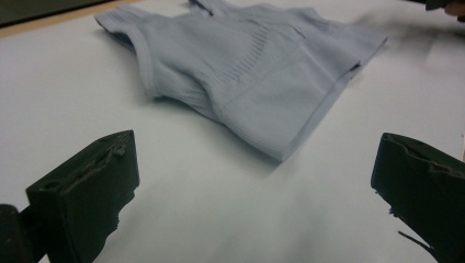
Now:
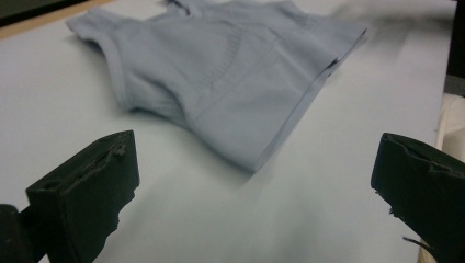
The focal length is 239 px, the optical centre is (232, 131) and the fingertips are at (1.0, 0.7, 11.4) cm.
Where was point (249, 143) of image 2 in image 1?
[276, 134]
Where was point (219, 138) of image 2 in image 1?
[247, 127]
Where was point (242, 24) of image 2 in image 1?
[268, 23]
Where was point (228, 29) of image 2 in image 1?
[254, 27]
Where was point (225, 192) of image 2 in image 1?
[250, 181]
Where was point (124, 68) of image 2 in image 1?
[153, 57]
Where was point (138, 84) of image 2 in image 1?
[166, 73]
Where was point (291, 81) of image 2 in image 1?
[315, 80]
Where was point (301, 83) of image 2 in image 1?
[324, 83]
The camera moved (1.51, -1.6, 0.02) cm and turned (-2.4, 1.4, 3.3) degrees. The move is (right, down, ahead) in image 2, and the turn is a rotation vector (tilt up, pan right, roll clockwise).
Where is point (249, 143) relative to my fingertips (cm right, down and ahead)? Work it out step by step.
Same point in image 1: (276, 134)
Lens distortion: small
With the camera's turn undone = (276, 134) rotated by (2.4, -1.4, -3.3) degrees = (270, 122)
Shift in x = 270 - 249 = 21 px
Pixels from centre = 270 - 232 = 38 px
Depth = (focal length × move right - pixels from centre × move ahead) / shift = (239 × 1.51 - 38 × 0.02) / 21 = (360.89 - 0.76) / 21 = 360.13 / 21 = 17.1 cm
Right of the camera = (x - centre x) × depth / focal length = (249 - 232) × 17.1 / 239 = 1.2 cm
Down from the camera = (y - centre y) × depth / focal length = (143 - 131) × 17.1 / 239 = 0.9 cm
Offset = (right, down, depth) - fingertips = (1.2, 0.9, 17.1) - (1.0, 0.7, 11.4) = (0.2, 0.2, 5.7) cm
If I closed now, would that point be between the fingertips? no
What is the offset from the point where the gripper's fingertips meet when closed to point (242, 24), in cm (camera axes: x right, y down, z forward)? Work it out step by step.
Same point in image 1: (268, 23)
Lens distortion: small
With the camera's turn undone = (268, 23) rotated by (2.4, -1.4, -3.3) degrees = (256, 9)
Shift in y = 9 - 24 = -15 px
Pixels from centre = 9 - 131 = -122 px
Depth = (focal length × move down - pixels from centre × move ahead) / shift = (239 × (-1.6) - (-122) × 0.02) / (-15) = (-382.4 - (-2.44)) / (-15) = -379.96 / (-15) = 25.3 cm
Right of the camera = (x - centre x) × depth / focal length = (242 - 232) × 25.3 / 239 = 1.1 cm
Down from the camera = (y - centre y) × depth / focal length = (24 - 131) × 25.3 / 239 = -11.3 cm
Offset = (right, down, depth) - fingertips = (1.1, -11.3, 25.3) - (1.0, 0.7, 11.4) = (0.1, -12.0, 13.9) cm
If I closed now, would that point be between the fingertips? no
